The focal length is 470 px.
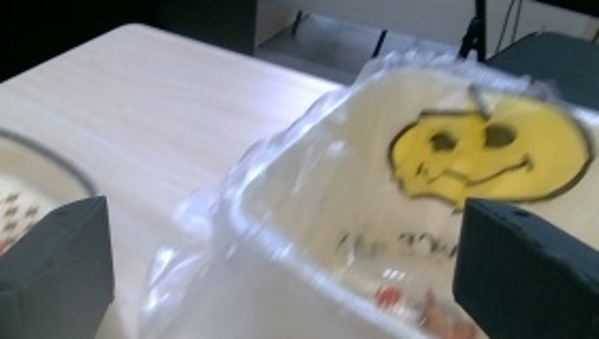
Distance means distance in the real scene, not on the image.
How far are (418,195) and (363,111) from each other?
0.241 feet

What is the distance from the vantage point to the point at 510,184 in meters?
0.267

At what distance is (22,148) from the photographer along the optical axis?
0.232m

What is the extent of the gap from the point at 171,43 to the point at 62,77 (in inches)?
6.02

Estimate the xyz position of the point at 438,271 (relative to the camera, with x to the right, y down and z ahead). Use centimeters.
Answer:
(9.3, 7.0, 32.7)

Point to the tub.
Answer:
[261,203]

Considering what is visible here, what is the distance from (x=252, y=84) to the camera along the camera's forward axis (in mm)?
549

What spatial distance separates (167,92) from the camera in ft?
1.734

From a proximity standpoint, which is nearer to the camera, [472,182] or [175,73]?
[472,182]

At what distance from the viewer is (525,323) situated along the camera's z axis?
84mm

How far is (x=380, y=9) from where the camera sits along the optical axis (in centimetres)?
178.8

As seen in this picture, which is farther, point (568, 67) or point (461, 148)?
point (568, 67)

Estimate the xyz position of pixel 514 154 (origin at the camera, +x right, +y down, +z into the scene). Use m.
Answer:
(0.111, -0.007, 0.258)

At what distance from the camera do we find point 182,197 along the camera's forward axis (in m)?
0.392

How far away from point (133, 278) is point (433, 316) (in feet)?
0.685

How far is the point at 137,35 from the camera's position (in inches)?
25.42

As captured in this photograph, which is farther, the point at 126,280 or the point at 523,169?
the point at 126,280

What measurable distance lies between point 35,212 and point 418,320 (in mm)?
242
